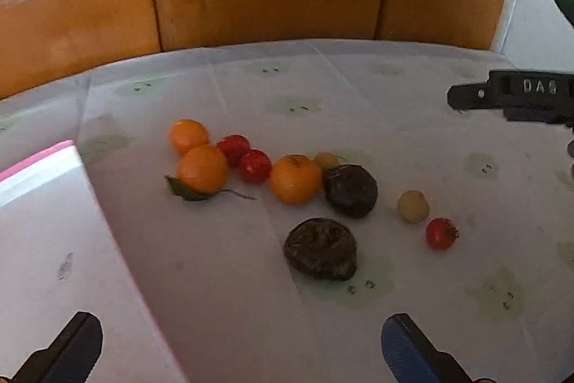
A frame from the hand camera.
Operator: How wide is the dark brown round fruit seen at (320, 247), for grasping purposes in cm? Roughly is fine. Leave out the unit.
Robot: 5
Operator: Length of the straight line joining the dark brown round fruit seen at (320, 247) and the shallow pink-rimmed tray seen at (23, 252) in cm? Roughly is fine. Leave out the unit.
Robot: 23
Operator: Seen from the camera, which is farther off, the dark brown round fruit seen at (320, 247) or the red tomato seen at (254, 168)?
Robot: red tomato
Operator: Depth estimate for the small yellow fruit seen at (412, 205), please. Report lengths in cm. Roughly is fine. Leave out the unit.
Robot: 24
